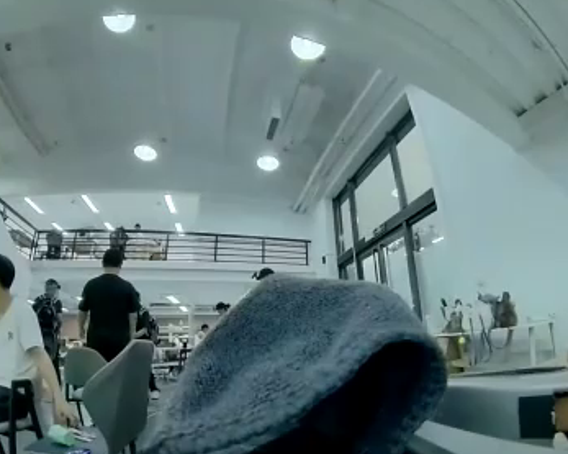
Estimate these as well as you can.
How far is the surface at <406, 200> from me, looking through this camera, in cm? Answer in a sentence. The surface at <406, 200> appears at a camera distance of 385.7 cm.
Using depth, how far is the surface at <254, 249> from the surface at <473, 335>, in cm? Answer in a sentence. The estimated distance from the surface at <473, 335> to the surface at <254, 249> is 543.5 cm.
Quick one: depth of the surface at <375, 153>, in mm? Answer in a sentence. The surface at <375, 153> sits 4944 mm from the camera.
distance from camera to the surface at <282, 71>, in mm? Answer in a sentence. Relative to the camera, the surface at <282, 71> sits at a depth of 4129 mm.
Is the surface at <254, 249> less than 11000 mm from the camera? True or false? true
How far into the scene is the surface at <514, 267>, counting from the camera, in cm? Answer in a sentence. Along the camera's viewing axis, the surface at <514, 267> is 166.4 cm out.
